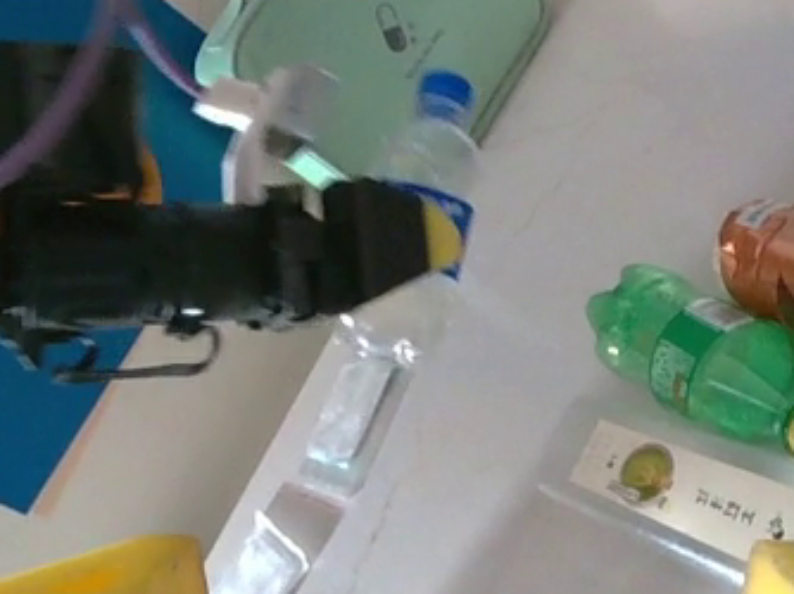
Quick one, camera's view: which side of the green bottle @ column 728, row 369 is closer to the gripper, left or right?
left
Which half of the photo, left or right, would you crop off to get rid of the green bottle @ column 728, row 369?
right
